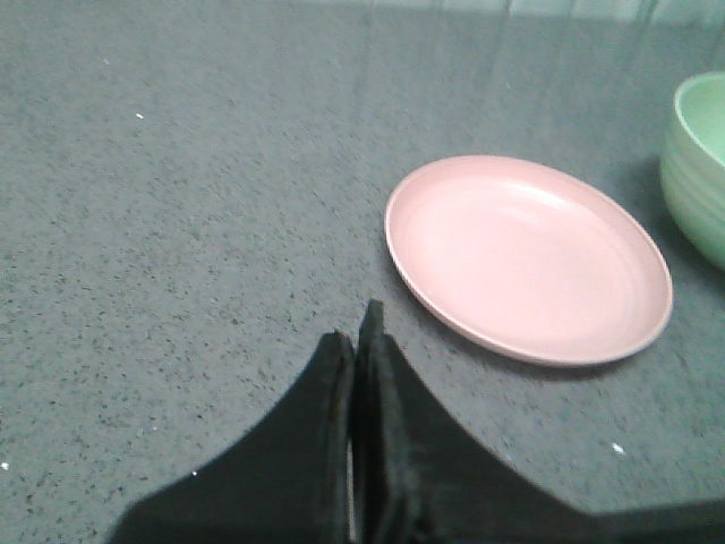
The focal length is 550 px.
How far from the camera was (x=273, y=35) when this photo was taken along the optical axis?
25.31 inches

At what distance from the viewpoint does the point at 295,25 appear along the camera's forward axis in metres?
0.670

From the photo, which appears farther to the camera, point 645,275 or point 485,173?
point 485,173

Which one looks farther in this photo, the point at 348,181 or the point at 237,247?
the point at 348,181

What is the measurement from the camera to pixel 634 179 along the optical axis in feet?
1.676

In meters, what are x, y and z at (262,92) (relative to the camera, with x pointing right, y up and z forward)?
(-0.099, 0.152, 0.547)

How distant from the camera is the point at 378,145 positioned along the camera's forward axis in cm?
50.3

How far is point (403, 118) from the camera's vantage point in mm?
543

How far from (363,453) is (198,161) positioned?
15.61 inches

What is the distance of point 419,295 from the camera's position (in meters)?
0.343

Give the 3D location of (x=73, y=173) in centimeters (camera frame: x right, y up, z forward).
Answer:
(-22.1, 5.5, 42.5)

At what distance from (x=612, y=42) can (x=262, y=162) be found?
542 mm

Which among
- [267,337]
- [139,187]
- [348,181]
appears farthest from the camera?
[348,181]

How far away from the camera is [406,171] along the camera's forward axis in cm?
47.9

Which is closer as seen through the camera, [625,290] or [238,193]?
[625,290]

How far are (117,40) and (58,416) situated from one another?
0.441 meters

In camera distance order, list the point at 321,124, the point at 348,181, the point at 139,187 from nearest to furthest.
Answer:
1. the point at 139,187
2. the point at 348,181
3. the point at 321,124

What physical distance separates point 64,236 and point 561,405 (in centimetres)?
33.6

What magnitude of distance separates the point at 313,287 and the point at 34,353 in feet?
0.535

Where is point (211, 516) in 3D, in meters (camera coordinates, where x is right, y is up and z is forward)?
(-0.015, -0.026, 0.055)

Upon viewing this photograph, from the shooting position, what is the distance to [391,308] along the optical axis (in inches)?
14.28

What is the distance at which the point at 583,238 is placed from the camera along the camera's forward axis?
43.1 cm

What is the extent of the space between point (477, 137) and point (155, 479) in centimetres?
40.1
